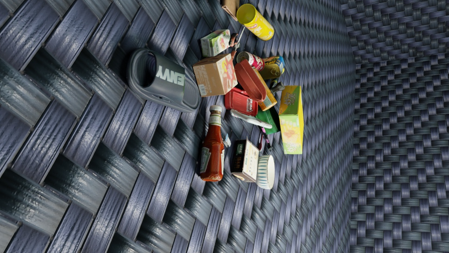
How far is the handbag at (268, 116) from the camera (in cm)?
138.4
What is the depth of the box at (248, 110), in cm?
122.5
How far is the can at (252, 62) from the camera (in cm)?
130.3
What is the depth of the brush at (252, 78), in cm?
120.2
